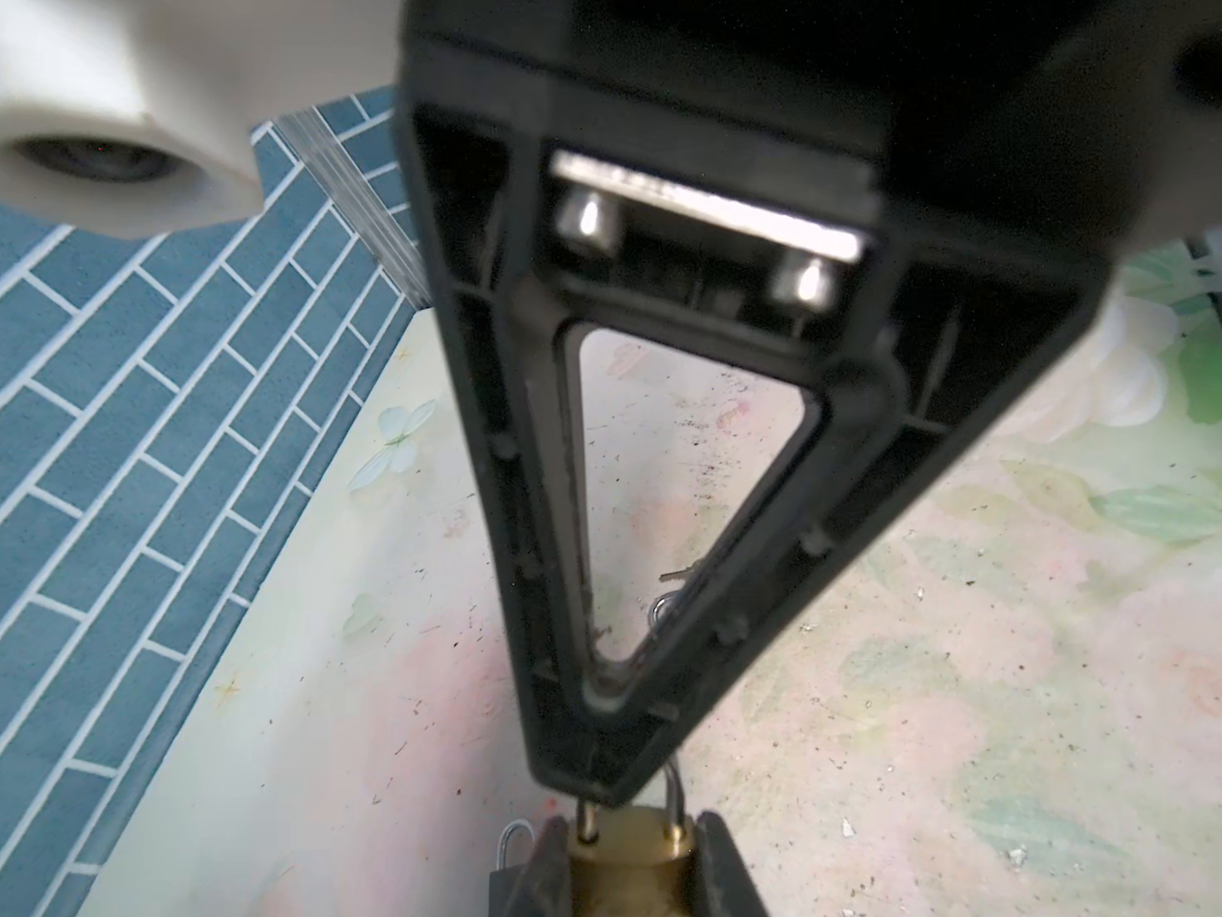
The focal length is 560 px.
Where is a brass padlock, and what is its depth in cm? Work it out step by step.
Position in the image: (631, 845)
Opposite edges: (570, 861), (691, 855)
Size in the image = √((691 - 570)² + (861 - 855)²) = 121 px
Physical size ≈ 1.7 cm
Depth = focal length · physical size / size in the image = 560 · 1.7 / 121 = 7.9 cm
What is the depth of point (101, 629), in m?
0.448
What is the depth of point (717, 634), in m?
0.070
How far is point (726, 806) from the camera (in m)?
0.272
